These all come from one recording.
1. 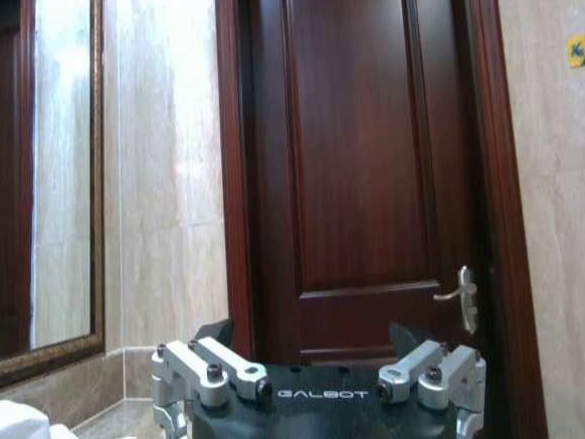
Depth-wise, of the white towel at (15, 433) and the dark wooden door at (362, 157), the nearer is the white towel.
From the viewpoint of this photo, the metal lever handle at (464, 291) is 0.927 m away.
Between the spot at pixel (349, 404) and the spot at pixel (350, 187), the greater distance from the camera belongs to the spot at pixel (350, 187).
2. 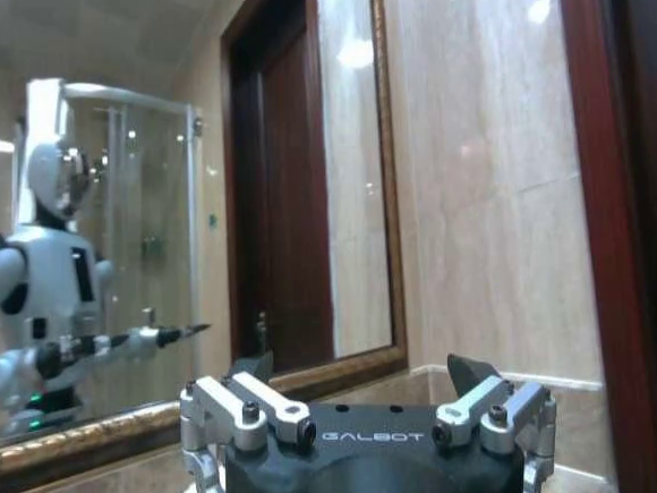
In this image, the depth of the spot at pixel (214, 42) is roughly 1.907 m.
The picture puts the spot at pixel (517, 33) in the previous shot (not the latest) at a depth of 0.879 m.
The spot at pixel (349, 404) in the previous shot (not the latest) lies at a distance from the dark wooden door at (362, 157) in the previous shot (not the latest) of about 0.956 m.
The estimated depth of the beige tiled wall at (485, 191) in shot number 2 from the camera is 0.803 m.
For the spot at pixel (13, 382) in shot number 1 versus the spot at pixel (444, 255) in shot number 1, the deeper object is the spot at pixel (444, 255) in shot number 1.
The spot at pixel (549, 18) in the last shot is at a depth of 0.711 m.
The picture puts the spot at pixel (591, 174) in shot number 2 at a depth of 0.621 m.
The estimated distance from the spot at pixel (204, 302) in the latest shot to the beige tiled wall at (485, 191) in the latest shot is 1.504 m.
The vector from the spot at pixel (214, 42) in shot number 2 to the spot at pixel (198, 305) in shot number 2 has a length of 1.019 m.
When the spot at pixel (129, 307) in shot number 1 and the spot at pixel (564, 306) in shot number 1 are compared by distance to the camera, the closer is the spot at pixel (564, 306) in shot number 1.
